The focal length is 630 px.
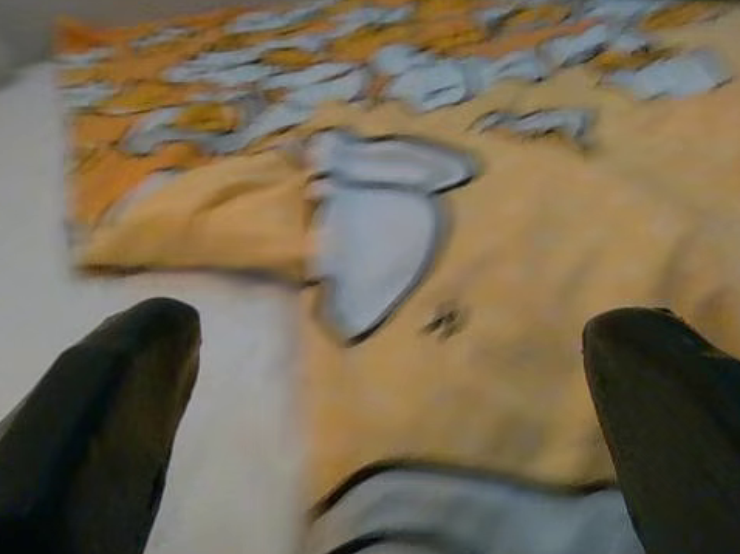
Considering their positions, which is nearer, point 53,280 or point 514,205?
point 514,205

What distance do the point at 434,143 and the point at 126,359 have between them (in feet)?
1.194

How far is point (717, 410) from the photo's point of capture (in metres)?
0.071

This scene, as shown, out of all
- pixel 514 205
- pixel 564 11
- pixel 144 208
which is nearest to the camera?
pixel 514 205

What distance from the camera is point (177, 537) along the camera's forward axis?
29.9 cm

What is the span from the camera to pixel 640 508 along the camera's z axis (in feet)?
0.295

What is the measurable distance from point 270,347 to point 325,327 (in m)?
0.047

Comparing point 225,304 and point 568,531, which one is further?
point 225,304

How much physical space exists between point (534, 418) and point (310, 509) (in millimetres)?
119

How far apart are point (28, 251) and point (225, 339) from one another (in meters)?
0.244

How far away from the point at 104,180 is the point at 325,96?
0.874 feet

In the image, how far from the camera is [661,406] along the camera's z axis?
0.270 feet

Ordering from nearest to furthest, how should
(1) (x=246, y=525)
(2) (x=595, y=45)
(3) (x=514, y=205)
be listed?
(1) (x=246, y=525), (3) (x=514, y=205), (2) (x=595, y=45)

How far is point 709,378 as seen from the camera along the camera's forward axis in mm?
76

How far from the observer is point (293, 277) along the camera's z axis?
0.403 m

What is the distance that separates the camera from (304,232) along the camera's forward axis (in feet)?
1.269

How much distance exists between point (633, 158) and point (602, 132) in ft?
0.161

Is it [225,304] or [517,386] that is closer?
[517,386]

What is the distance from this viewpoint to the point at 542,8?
924mm

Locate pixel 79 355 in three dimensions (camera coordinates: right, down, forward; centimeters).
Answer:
(-3.6, 1.0, 7.8)

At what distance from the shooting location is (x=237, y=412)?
339 millimetres

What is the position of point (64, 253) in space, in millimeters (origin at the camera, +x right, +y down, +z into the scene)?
(-246, -19, 499)

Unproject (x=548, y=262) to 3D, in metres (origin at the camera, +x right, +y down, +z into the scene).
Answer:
(0.097, -0.008, 0.349)
